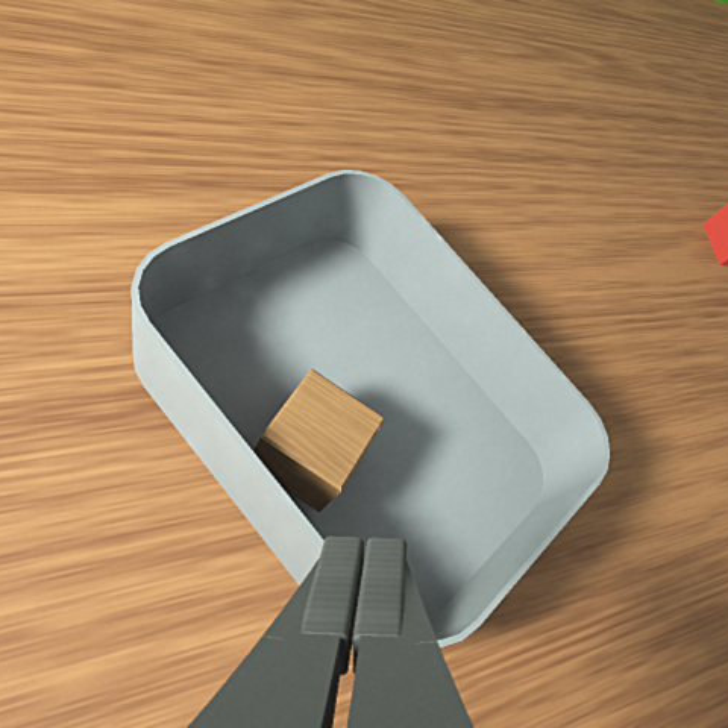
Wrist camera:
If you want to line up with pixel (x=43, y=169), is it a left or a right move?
Left.
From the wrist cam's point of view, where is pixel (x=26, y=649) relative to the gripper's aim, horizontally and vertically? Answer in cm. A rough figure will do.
13 centimeters to the left and 7 centimeters down.
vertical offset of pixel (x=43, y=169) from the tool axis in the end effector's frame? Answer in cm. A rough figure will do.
9 centimeters up.
